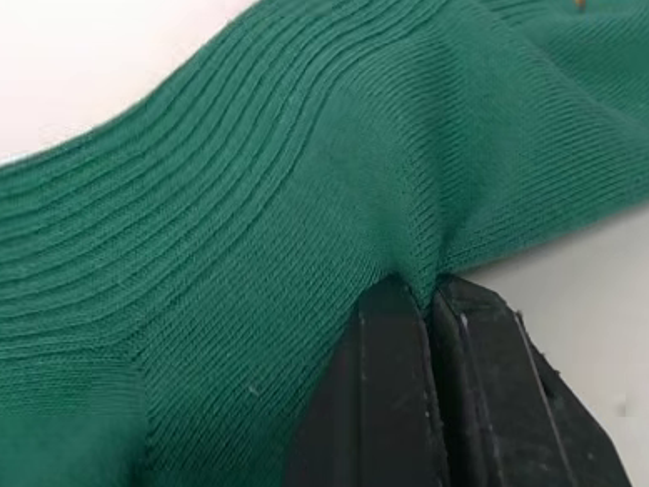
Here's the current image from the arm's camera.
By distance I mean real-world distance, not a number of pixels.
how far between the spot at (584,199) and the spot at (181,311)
About 63 mm, straight-line.

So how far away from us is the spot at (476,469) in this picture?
Roughly 61 mm.

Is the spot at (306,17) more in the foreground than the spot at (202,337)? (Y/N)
N

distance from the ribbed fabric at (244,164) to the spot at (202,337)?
I get 29 mm.

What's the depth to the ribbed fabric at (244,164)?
I'd say 104 mm.

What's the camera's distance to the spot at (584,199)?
Estimated at 101 mm.

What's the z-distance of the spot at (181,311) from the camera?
Depth: 94 mm.

